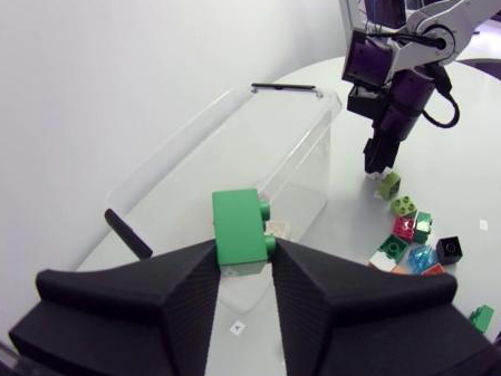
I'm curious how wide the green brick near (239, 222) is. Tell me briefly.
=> Maybe 2.1 centimeters.
